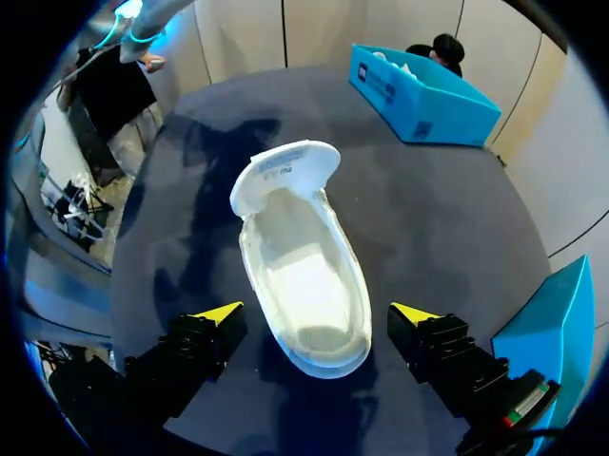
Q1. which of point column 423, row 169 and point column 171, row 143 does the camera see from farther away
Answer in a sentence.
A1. I think point column 171, row 143.

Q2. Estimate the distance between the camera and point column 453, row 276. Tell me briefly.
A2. Maybe 24.0 cm.

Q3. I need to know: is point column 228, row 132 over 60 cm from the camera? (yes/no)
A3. no

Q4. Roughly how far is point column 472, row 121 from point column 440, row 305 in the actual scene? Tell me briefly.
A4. Just about 41.6 cm.

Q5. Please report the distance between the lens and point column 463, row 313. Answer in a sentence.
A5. I'd say 21.5 cm.

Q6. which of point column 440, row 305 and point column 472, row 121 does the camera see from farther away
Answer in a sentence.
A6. Point column 472, row 121, it's more distant.

